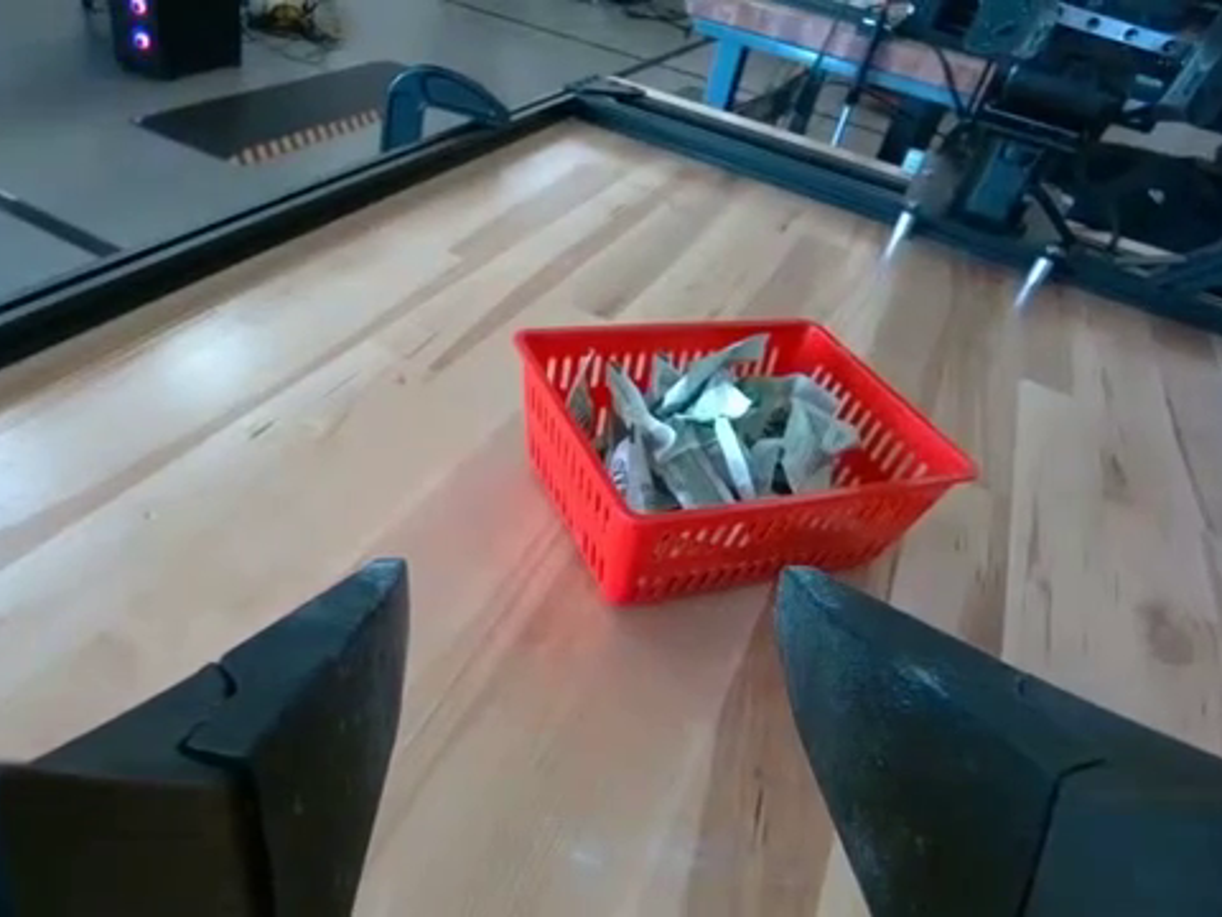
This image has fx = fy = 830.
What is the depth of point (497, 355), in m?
0.418
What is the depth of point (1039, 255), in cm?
62.1
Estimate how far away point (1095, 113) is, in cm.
56.2
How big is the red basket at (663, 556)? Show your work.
Real span ~ 15.6 cm
Edges: (537, 472), (929, 421)
Span in pixels = sqrt((929 - 537)**2 + (472 - 421)**2) = 395 px
